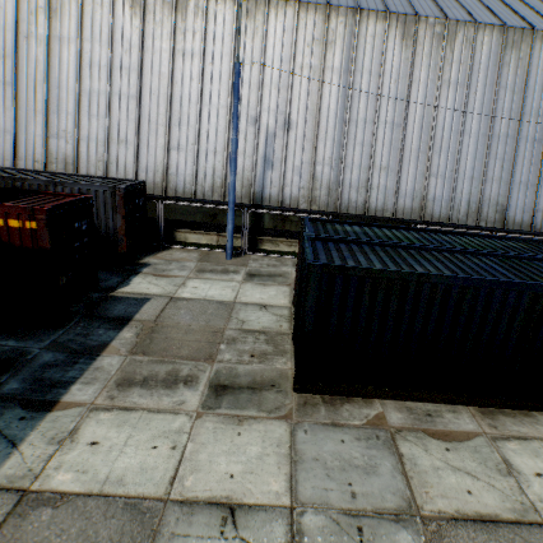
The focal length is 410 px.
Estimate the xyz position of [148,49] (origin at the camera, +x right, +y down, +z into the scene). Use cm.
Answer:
(-580, -1055, 2029)

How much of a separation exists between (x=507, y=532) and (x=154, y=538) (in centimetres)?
518

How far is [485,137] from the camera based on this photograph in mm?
20164

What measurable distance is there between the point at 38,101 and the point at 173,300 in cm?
1405

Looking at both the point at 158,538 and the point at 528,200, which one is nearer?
the point at 158,538

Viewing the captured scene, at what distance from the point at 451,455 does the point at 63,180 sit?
53.2ft

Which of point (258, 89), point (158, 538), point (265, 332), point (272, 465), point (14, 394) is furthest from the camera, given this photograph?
point (258, 89)

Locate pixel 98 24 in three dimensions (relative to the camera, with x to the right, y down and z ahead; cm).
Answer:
(-808, -1158, 2027)

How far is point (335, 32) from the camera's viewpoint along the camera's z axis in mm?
19997

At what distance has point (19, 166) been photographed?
20.9 metres

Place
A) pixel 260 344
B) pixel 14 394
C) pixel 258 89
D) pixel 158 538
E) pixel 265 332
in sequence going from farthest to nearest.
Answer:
pixel 258 89, pixel 265 332, pixel 260 344, pixel 14 394, pixel 158 538

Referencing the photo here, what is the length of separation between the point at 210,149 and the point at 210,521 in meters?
17.8

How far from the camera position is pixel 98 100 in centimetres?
2054

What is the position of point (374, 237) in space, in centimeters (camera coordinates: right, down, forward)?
(290, -93, 1133)

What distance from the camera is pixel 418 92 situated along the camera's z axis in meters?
20.1

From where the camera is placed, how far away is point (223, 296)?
14069mm

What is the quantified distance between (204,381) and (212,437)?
183 cm

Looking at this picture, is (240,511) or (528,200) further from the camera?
(528,200)

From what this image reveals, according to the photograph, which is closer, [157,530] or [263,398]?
[157,530]

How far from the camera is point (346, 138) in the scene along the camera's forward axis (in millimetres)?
20238

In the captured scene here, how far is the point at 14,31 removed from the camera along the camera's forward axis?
20.3 meters

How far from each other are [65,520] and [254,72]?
19.7 meters

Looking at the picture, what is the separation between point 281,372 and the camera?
9.67 m
